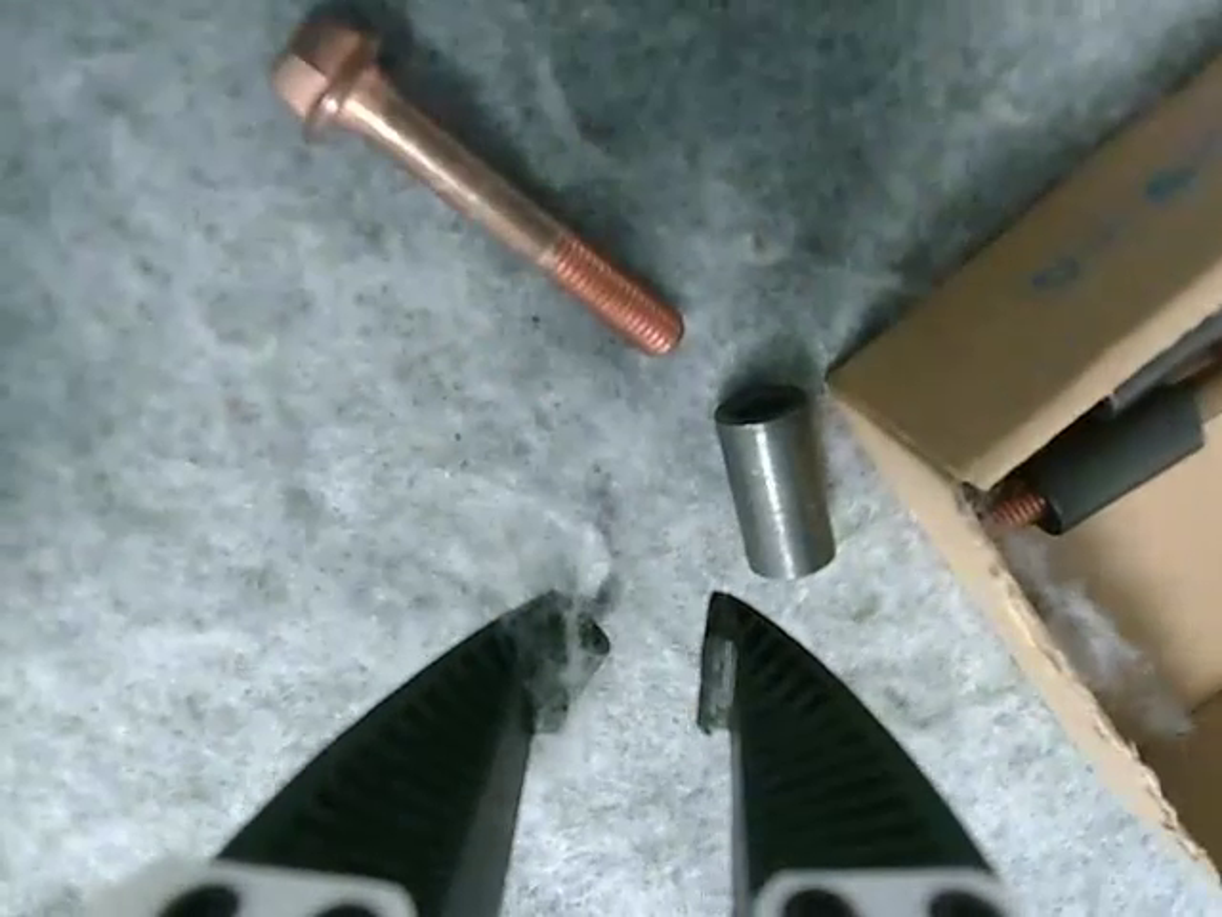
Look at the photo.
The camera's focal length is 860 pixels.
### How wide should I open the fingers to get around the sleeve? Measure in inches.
Something like 0.7 inches.

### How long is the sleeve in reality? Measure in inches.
Probably 1.5 inches.

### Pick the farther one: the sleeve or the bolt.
It would be the sleeve.

